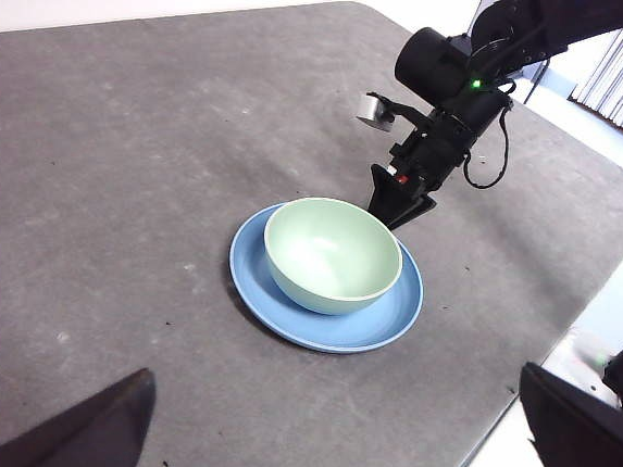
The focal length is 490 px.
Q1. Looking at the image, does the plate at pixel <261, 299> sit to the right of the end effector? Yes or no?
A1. No

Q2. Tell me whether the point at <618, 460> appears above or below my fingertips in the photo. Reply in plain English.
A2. The point at <618, 460> appears below the fingertips in the photo.

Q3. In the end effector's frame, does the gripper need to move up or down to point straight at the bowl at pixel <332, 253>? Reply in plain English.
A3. To aim directly at the bowl at pixel <332, 253>, the end effector must shift, in its own frame, down.

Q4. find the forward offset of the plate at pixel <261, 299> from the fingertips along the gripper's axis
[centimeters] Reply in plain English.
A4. Counting only the direction the gripper points, the plate at pixel <261, 299> is ahead of the jaw tips by 32.1cm.

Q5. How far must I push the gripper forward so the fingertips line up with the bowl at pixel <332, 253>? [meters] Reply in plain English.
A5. In the pointing direction, the distance still to close between the jaws and the bowl at pixel <332, 253> is 0.404m.

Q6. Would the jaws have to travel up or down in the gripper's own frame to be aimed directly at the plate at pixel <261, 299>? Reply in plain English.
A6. To aim directly at the plate at pixel <261, 299>, the end effector must shift, in its own frame, down.

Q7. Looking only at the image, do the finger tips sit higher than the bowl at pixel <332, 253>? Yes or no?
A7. No.

